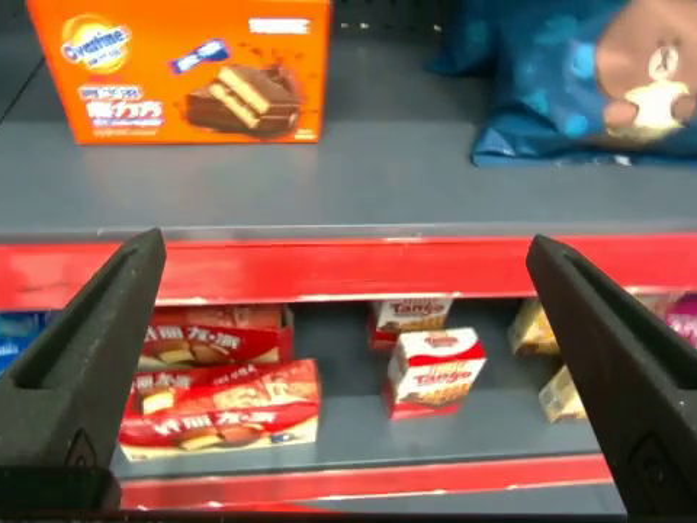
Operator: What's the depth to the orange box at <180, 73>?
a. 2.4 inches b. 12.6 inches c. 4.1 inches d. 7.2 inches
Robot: b
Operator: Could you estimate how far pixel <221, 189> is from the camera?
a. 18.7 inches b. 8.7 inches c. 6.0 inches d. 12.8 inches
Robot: d
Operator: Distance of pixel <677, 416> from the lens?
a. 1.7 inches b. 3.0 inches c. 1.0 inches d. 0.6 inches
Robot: b
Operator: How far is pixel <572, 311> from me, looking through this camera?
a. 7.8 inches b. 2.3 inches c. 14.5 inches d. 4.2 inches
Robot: d
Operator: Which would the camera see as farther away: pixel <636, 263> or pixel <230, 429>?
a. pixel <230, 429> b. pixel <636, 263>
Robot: a
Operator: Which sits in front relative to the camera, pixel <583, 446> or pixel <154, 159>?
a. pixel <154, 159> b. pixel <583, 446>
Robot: a
